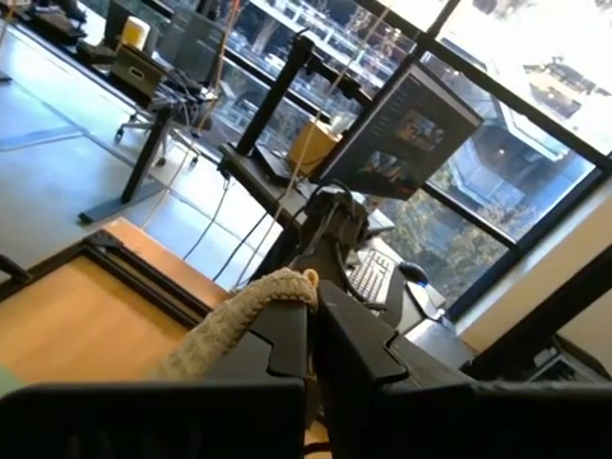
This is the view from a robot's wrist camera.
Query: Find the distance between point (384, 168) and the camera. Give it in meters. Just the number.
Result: 1.240
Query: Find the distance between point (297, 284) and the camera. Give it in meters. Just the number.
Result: 0.099
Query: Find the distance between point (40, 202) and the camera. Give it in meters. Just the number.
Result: 2.052
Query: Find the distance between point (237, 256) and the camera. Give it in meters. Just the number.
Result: 2.687
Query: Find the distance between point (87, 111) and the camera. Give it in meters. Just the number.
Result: 3.053
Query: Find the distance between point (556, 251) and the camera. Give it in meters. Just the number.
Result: 3.227
